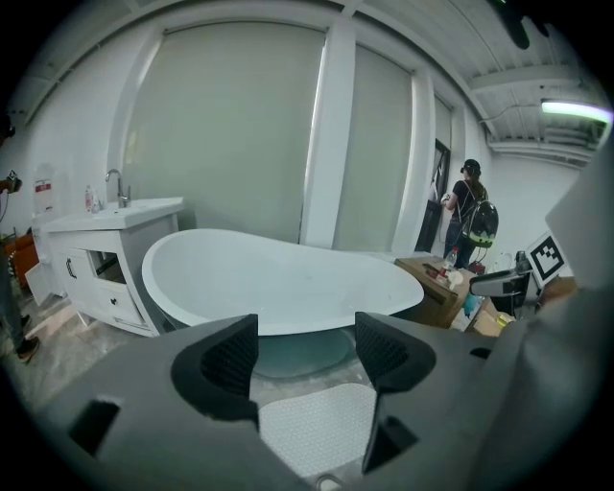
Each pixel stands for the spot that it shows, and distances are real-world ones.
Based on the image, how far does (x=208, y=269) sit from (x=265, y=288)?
1.184 ft

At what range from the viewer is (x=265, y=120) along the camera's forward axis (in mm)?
804

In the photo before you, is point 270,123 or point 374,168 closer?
point 270,123

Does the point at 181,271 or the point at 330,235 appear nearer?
the point at 181,271

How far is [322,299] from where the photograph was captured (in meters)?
0.989

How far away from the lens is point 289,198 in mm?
1037

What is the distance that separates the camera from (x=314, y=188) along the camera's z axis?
0.911 metres

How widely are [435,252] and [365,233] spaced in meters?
1.321

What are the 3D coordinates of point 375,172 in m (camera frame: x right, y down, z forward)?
(0.603, -0.644, 1.135)

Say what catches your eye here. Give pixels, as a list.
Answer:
- mat [317, 427]
- backpack [472, 216]

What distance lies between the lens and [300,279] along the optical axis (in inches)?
37.78

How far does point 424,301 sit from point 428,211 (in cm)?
163.5

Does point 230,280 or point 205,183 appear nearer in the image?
point 230,280

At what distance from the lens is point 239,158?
0.857 metres

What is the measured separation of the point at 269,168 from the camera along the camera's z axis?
3.053 feet

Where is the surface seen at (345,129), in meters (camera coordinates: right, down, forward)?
(0.265, -0.794, 0.828)

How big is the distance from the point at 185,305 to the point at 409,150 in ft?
6.636

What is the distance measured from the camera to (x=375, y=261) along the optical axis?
0.993 m
